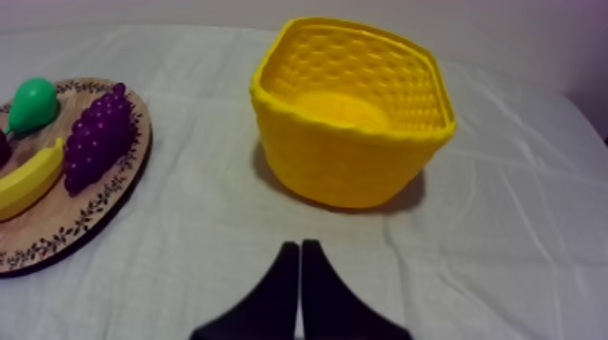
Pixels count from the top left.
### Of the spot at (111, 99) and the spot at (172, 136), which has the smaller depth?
The spot at (111, 99).

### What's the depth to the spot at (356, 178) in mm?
Approx. 299 millimetres.

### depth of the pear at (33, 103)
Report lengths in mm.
Approx. 326 millimetres.

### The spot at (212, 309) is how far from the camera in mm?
Approx. 251 millimetres.

